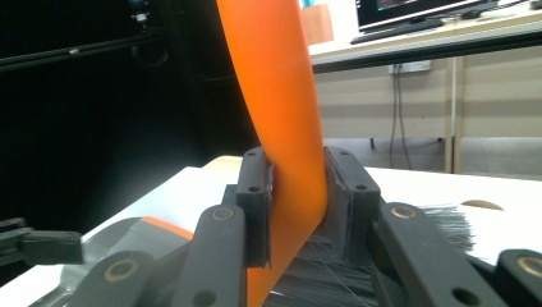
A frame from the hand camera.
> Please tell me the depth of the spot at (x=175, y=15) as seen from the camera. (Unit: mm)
1323
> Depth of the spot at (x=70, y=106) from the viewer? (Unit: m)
1.152
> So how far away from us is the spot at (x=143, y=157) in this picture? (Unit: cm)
140.9
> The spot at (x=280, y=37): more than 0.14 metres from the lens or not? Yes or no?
No.
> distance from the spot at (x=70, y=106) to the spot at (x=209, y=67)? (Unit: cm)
63.7
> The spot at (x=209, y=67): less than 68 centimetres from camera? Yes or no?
No.
